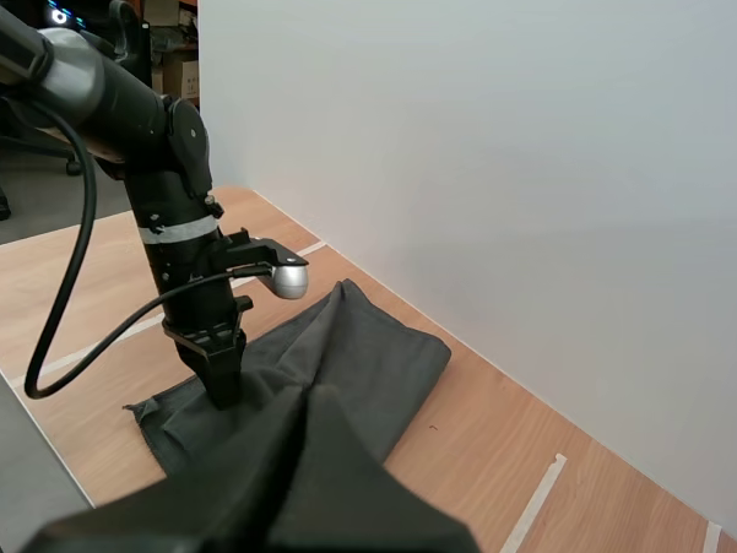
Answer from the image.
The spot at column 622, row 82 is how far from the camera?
422 mm
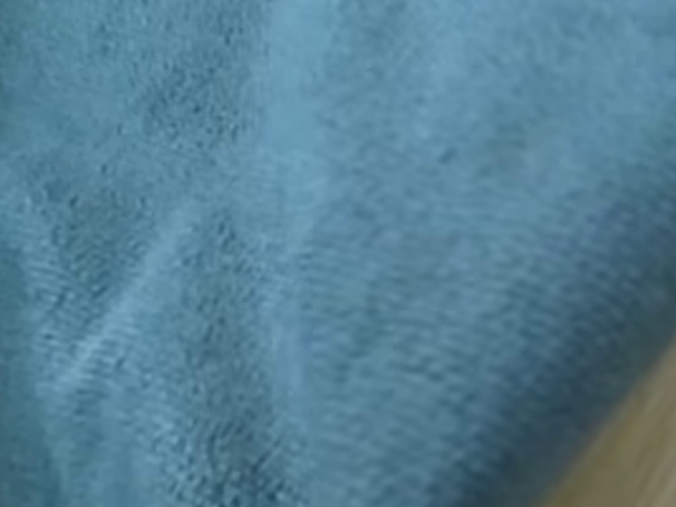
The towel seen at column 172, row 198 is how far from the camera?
212 mm
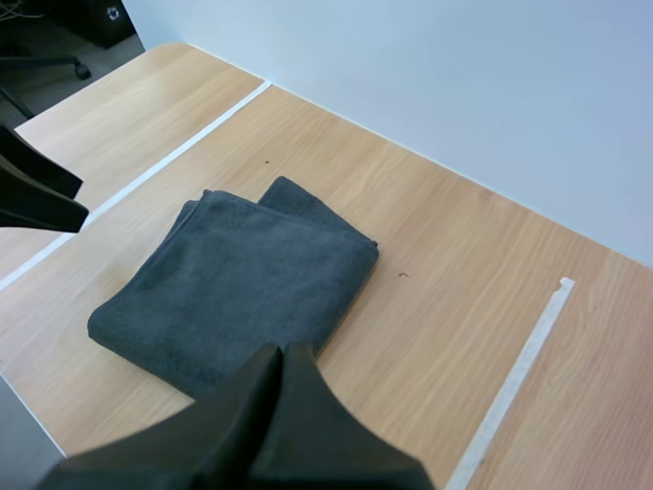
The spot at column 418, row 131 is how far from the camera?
458 mm
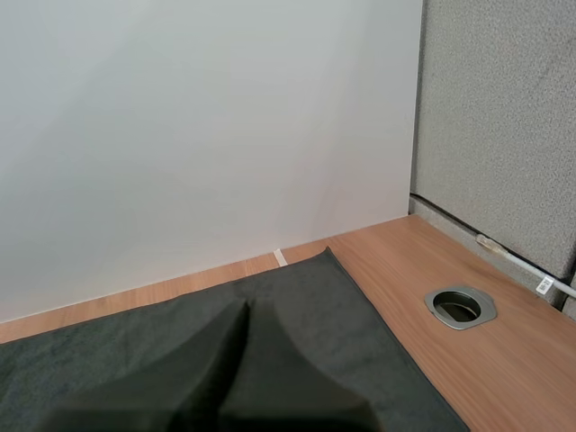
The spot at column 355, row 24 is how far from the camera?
463 mm
